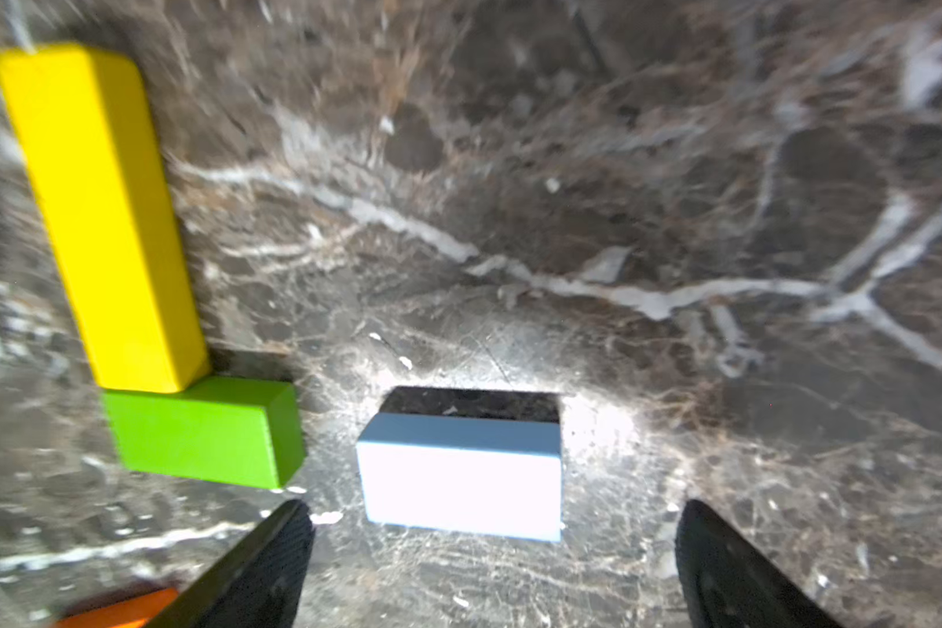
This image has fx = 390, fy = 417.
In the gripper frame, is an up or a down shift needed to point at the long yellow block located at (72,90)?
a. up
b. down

a

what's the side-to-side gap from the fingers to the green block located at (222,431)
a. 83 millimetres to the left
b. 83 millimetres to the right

a

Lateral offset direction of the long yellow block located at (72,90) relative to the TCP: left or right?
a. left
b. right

a

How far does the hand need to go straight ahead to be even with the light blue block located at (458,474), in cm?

1.4 centimetres

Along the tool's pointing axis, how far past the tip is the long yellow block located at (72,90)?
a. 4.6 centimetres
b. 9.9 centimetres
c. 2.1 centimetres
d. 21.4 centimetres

a

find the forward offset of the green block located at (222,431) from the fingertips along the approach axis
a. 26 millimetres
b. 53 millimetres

a

